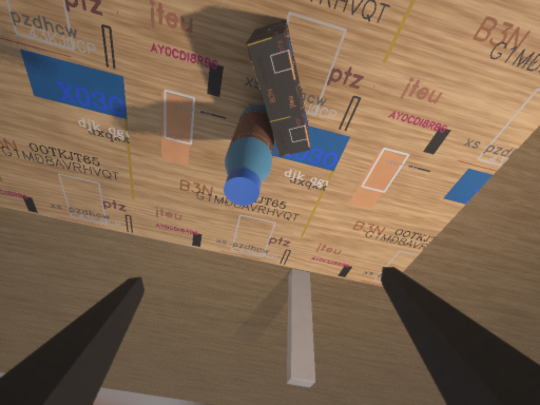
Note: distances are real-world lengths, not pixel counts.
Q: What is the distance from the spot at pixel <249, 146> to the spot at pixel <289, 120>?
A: ~1.8 inches.
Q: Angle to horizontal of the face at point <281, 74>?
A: ~0 degrees.
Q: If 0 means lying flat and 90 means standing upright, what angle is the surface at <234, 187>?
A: ~0 degrees.
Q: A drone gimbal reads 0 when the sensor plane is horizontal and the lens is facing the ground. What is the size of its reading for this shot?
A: ~40 degrees.
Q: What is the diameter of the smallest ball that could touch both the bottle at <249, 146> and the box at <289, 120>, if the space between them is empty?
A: ~0.2 inches.
